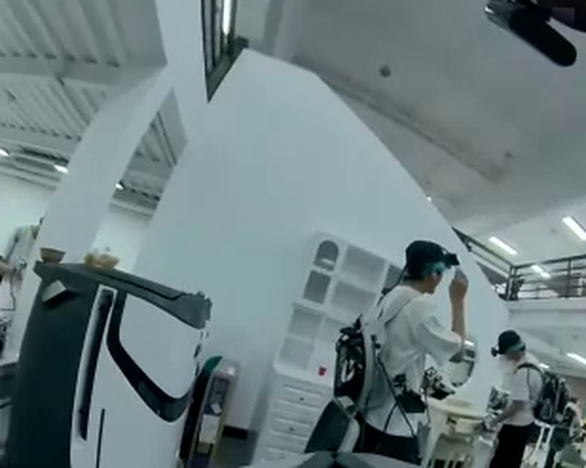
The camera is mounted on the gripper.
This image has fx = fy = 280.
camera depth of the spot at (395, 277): 242 centimetres
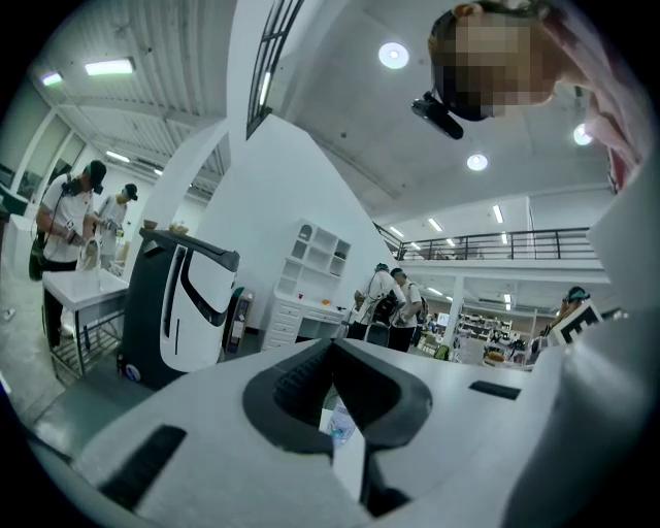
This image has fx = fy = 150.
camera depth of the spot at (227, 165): 194 centimetres
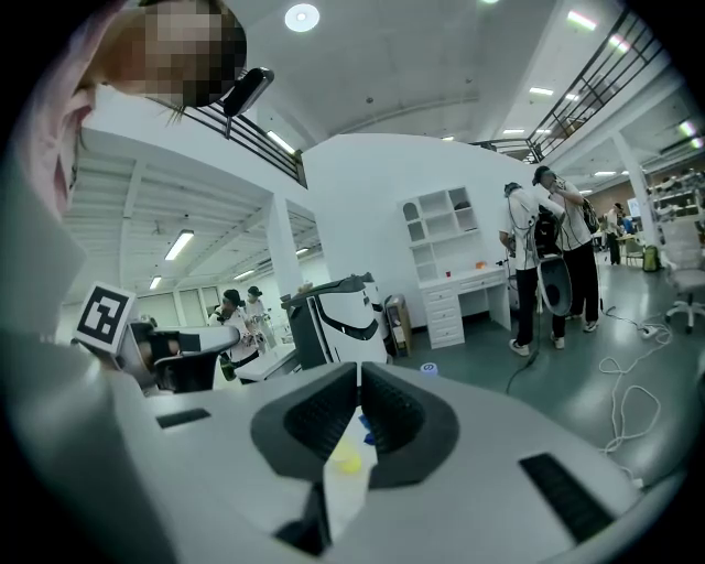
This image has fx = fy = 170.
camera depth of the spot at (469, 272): 180 centimetres
